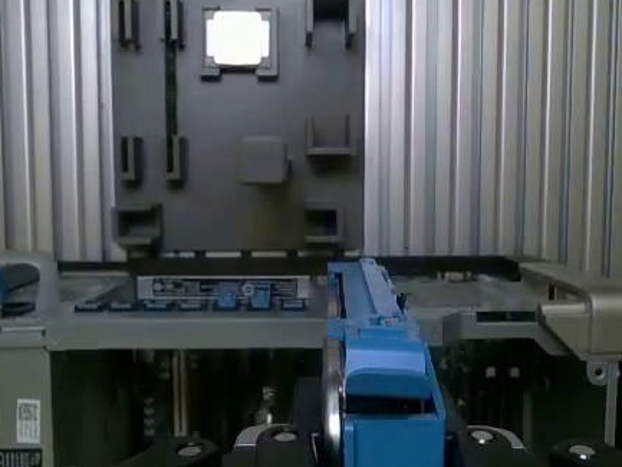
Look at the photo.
> How far apart, point to point, are the disk near <381, 434> and the spot at pixel <9, 190>? [mm] No need to be exact.
Approx. 460 mm
> From where this photo was taken, how far away is the spot at pixel <138, 85>? [mm] No need to be exact.
Approx. 467 mm
> Would the spot at pixel <9, 190> be farther from the viewpoint than the disk near <381, 434>? Reply YES or NO.
YES
> Estimate depth: the spot at pixel <548, 95>. [mm] No need to be exact.
Approx. 485 mm
> Compute the depth of the spot at pixel <111, 359> in camera coordinates. [mm] No need to be exact.
Approx. 419 mm
> How far does the camera sit from the spot at pixel <433, 23>? [mm] No need to be exact.
Approx. 480 mm
> The spot at pixel <22, 459> and the spot at pixel <249, 177>: distance? [mm] No need to be exact.
Approx. 207 mm
